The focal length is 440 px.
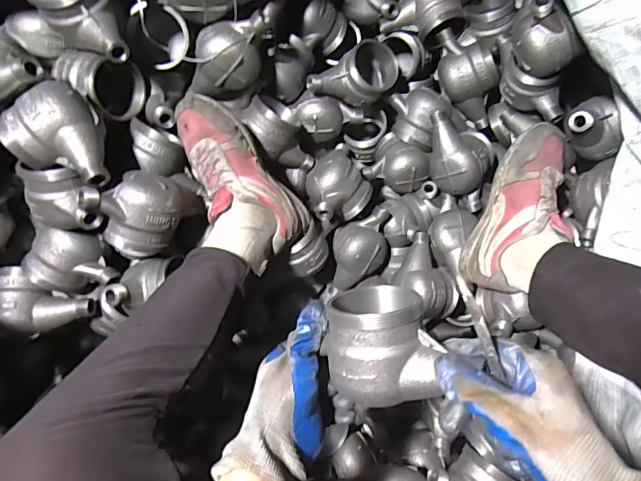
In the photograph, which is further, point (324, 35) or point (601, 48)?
point (324, 35)

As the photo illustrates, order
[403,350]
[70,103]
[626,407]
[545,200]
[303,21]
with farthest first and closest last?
[303,21], [545,200], [70,103], [626,407], [403,350]

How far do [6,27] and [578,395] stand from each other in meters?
0.688

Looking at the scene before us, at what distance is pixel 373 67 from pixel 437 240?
0.292m

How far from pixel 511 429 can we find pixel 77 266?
1.722 ft

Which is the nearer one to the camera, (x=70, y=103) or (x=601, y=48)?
(x=601, y=48)

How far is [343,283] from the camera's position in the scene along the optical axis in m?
0.707

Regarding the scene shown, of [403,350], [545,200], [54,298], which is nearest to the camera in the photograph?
[403,350]

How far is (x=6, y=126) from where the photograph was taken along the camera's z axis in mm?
478

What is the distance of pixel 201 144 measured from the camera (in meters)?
0.568

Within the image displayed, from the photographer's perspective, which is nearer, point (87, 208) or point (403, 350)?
point (403, 350)

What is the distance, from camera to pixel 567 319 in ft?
1.543

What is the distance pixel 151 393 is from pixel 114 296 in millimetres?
224

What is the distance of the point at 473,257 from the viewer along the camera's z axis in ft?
1.916

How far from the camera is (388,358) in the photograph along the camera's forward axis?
12.65 inches

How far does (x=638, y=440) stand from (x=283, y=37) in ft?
2.163

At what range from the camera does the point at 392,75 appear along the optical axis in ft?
2.168

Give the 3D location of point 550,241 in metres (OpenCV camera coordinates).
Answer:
(0.282, 0.001, 0.518)

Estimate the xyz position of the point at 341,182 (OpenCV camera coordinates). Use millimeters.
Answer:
(32, -85, 641)

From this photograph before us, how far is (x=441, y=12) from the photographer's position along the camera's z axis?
64.4cm

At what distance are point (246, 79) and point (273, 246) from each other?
0.223m

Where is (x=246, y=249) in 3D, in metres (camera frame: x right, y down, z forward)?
(-0.085, 0.011, 0.523)

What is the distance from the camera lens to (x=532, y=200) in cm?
54.3
